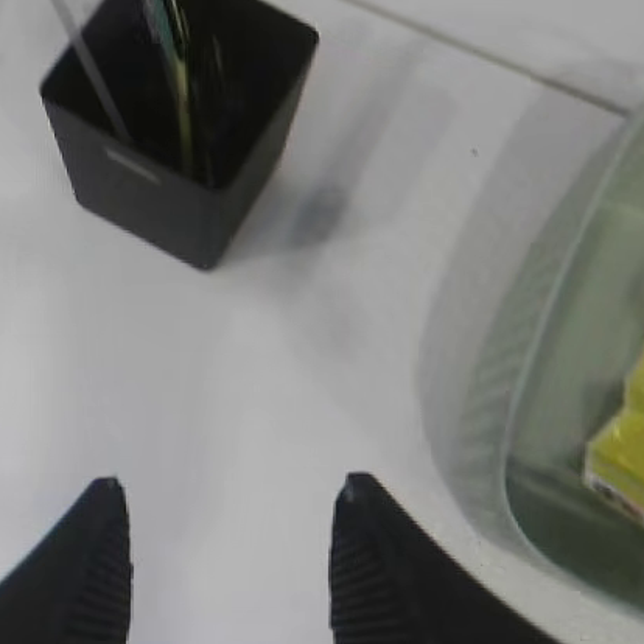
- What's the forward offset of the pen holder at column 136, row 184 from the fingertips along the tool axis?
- 7.4 in along the approach axis.
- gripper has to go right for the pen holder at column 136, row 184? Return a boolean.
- False
